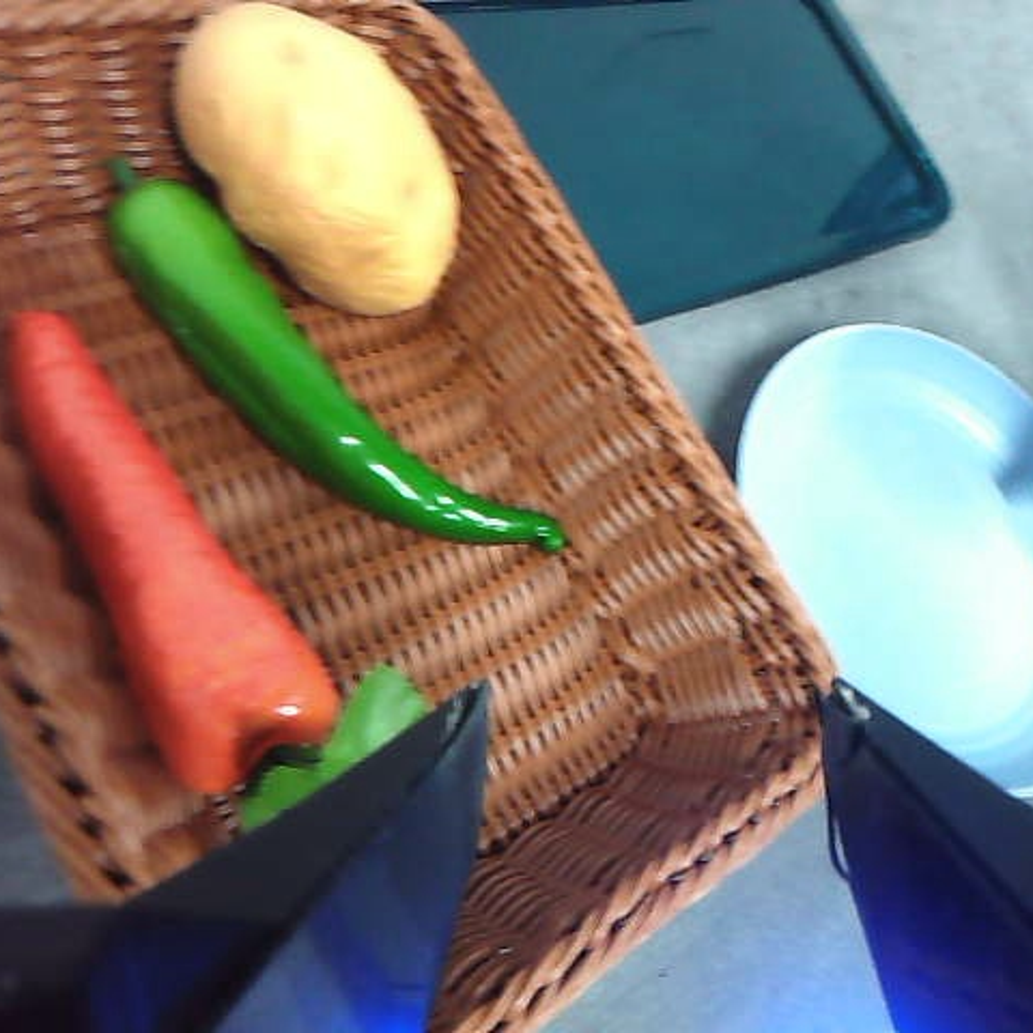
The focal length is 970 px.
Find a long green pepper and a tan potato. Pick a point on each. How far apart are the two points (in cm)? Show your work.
Long green pepper: at (298, 390), depth: about 28.1 cm
Tan potato: at (319, 153), depth: about 27.5 cm
Difference in the image plane: about 6.6 cm
Depth difference = 28.1 - 27.5 = 0.6 cm
Distance = sqrt(difference in the image plane^2 + depth difference^2) = sqrt(6.6^2 + 0.6^2) = 6.6 cm
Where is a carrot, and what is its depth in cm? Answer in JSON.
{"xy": [147, 571], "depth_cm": 24.2}
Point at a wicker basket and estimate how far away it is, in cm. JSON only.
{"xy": [618, 648], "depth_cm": 32.9}
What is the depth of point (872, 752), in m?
0.095
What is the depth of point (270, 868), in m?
0.071
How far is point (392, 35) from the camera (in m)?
0.323
